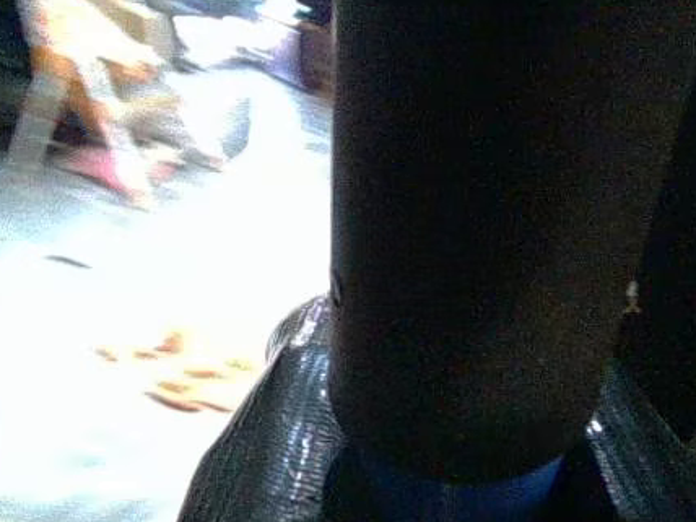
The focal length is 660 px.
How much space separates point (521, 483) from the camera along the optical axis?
0.196 feet

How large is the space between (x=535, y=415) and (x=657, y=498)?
14 millimetres

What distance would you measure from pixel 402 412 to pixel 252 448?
15mm

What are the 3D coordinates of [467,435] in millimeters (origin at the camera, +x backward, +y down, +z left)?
(-56, 15, -10)

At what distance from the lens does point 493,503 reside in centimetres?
6.0

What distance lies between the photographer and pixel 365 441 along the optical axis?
0.06 metres

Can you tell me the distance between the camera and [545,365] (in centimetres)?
5.4

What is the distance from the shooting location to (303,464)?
0.06m

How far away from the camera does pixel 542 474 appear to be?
61 millimetres

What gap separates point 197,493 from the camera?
0.07 metres

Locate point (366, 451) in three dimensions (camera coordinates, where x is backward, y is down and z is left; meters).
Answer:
(-0.061, 0.018, -0.002)

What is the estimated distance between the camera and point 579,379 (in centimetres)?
5.6

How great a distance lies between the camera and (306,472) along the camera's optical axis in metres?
0.06

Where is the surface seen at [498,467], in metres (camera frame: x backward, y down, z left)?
(-0.058, 0.018, -0.013)
